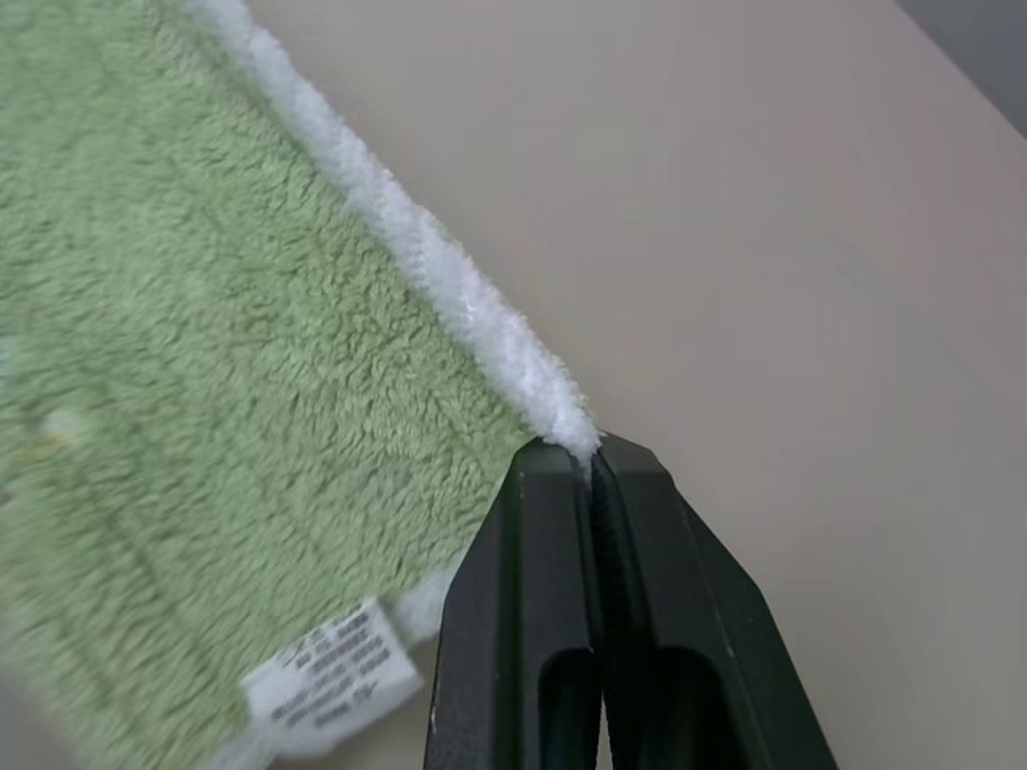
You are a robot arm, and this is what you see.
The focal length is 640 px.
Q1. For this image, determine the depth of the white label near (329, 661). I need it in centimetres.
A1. 9.3 centimetres, roughly.

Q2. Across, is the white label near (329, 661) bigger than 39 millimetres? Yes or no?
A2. no

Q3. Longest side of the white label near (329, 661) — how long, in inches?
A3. Around 1.0 inches, longest side.

